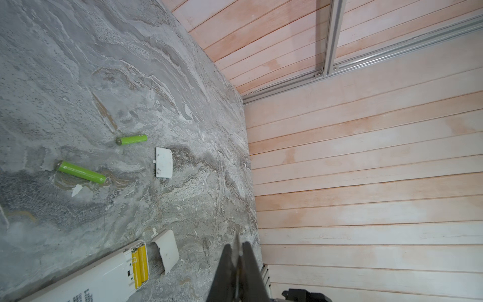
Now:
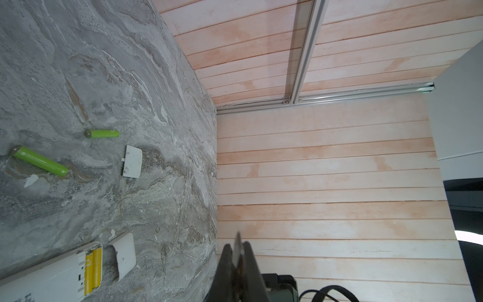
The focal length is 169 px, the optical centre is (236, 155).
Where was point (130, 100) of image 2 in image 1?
[154, 103]
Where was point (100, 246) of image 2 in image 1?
[144, 244]
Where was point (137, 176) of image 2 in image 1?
[170, 175]
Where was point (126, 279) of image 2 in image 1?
[172, 272]
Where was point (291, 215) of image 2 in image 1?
[338, 199]
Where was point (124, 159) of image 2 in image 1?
[155, 161]
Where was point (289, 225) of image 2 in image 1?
[336, 211]
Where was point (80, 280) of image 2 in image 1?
[129, 275]
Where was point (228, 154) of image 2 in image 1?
[260, 143]
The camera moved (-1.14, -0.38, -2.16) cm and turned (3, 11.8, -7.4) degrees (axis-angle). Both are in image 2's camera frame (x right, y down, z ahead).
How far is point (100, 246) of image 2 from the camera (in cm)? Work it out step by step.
Match in image 1: (144, 244)
Lens distortion: small, but non-square pixels can throw off triangulation
Depth ≈ 21.7 cm
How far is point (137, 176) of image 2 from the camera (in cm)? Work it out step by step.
Match in image 1: (170, 175)
Lens distortion: small
Corrected for the turn = (170, 175) rotated by (-3, -11.8, 7.4) degrees = (122, 175)
Disparity in x = 122 - 137 = -15 px
Pixels from centre = 122 - 236 = -114 px
Depth = (focal length × move right - pixels from centre × move ahead) / disparity = (169 × (-1.14) - (-114) × (-2.16)) / (-15) = (-192.66 - 246.24) / (-15) = -438.9 / (-15) = 29.3 cm
